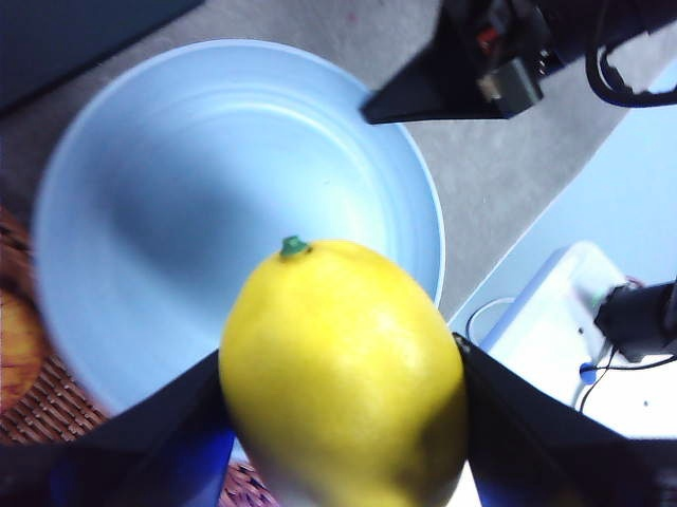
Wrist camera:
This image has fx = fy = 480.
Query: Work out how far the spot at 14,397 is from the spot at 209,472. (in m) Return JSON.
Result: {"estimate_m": 0.182}
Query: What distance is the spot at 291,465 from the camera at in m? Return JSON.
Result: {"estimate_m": 0.100}
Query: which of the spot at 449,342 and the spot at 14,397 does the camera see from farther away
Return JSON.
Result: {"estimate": "spot at 14,397"}
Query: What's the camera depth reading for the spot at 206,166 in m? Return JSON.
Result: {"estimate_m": 0.287}
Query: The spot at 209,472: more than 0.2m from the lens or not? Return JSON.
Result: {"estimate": false}
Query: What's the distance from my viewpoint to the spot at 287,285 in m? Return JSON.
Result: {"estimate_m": 0.107}
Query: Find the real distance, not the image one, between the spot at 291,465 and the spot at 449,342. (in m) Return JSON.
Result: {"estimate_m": 0.045}
